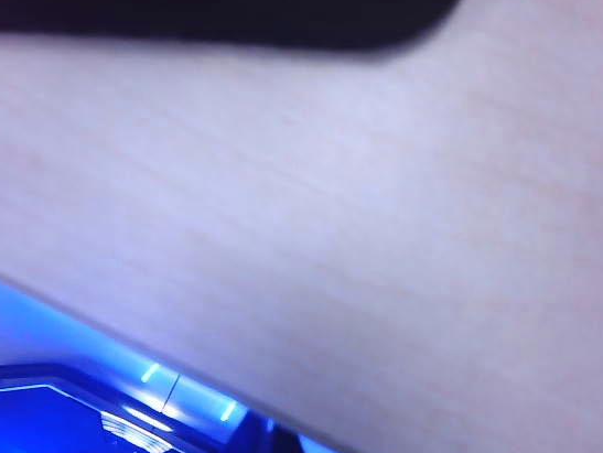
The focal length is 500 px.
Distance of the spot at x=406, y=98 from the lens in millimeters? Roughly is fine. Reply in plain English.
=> Looking through the camera, the spot at x=406, y=98 is about 63mm away.
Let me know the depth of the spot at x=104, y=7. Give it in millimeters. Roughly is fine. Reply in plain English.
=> The distance between the lens and the spot at x=104, y=7 is 62mm.
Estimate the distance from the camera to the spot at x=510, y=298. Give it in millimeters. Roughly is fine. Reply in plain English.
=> The depth at the spot at x=510, y=298 is 62mm.
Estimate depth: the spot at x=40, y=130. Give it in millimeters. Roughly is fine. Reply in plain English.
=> From where the picture was taken, the spot at x=40, y=130 is about 63mm away.
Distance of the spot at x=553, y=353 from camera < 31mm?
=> no
